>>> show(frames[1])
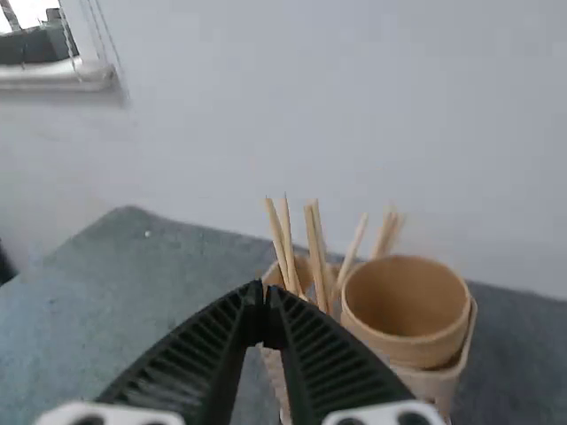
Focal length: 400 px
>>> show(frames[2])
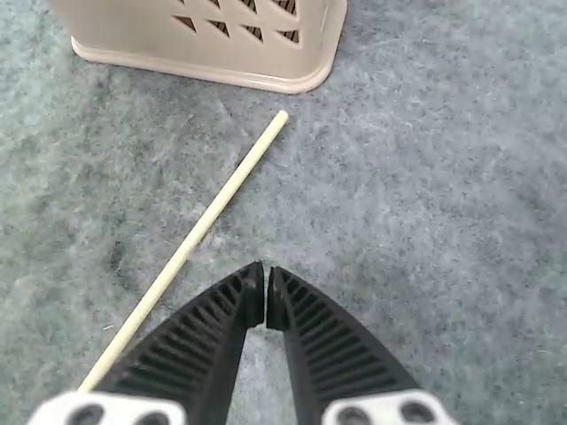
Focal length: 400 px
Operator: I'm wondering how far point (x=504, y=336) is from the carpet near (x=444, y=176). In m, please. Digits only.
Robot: 0.069
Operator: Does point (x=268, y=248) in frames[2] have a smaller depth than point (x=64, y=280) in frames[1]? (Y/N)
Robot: Y.
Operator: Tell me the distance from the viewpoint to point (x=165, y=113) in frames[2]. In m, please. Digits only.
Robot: 0.202
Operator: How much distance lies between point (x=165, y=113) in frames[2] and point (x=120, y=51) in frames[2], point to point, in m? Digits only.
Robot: 0.043
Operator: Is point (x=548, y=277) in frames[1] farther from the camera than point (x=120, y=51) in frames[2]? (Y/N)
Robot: Y.
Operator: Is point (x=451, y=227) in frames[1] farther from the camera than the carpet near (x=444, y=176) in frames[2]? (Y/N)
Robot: Y.
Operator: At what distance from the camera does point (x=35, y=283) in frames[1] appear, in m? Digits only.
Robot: 0.579
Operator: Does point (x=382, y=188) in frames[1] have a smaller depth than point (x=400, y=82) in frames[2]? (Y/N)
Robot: N.
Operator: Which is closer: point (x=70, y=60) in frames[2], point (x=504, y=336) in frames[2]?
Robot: point (x=504, y=336) in frames[2]
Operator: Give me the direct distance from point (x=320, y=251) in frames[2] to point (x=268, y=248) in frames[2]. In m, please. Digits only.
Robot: 0.023
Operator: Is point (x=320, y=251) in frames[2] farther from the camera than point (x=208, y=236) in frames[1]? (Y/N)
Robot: N.
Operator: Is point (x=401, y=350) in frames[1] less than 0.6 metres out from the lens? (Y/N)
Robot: Y.
